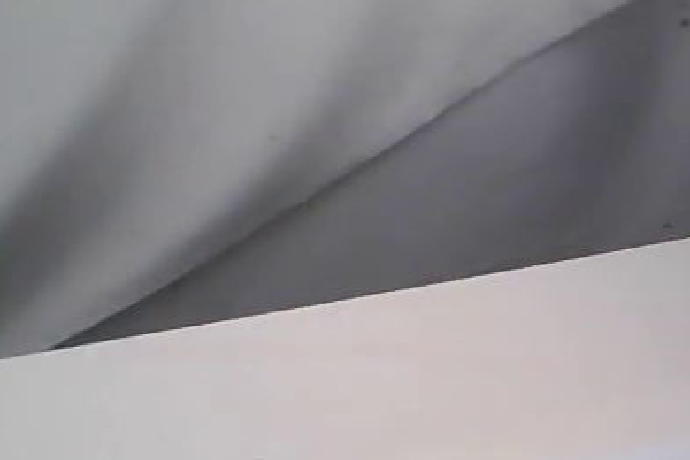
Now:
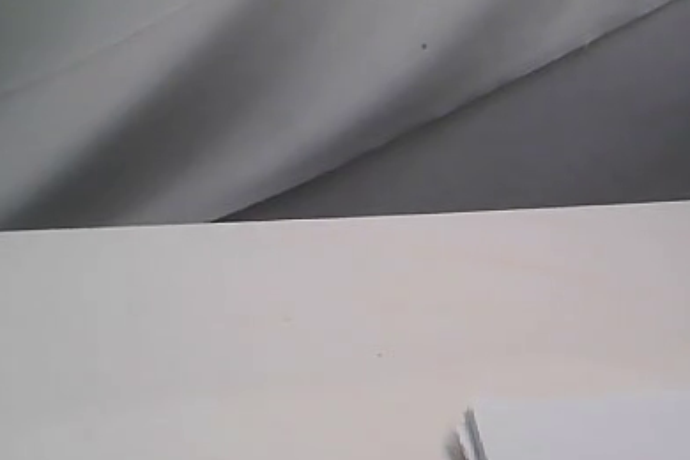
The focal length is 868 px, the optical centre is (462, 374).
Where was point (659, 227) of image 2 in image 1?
[519, 296]
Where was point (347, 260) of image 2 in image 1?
[216, 373]
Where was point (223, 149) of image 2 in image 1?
[78, 262]
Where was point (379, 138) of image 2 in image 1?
[239, 232]
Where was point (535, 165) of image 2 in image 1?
[398, 239]
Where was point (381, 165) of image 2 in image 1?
[245, 257]
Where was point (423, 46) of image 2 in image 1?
[271, 140]
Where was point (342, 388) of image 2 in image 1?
out of view
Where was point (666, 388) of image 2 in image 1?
out of view
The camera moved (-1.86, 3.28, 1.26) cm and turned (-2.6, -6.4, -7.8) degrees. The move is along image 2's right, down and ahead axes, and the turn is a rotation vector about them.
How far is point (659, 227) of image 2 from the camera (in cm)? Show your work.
In image 1: (519, 296)
Lens distortion: small
Corrected for the turn = (519, 296) rotated by (2.6, 6.4, 7.8) degrees = (631, 270)
Shift in y = 270 − 227 = 43 px
Pixels from centre = 270 − 374 = -104 px
Depth = (focal length × move down − pixels from centre × move ahead) ÷ shift = (868 × 3.28 − (-104) × 1.26) ÷ 43 = (2847.04 − (-131.04)) ÷ 43 = 2978.08 ÷ 43 = 69.3 cm
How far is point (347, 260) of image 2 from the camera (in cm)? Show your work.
In image 1: (216, 373)
Lens distortion: small
Corrected for the turn = (216, 373) rotated by (2.6, 6.4, 7.8) degrees = (322, 308)
Shift in y = 308 − 260 = 48 px
Pixels from centre = 308 − 374 = -66 px
Depth = (focal length × move down − pixels from centre × move ahead) ÷ shift = (868 × 3.28 − (-66) × 1.26) ÷ 48 = (2847.04 − (-83.16)) ÷ 48 = 2930.2 ÷ 48 = 61.0 cm
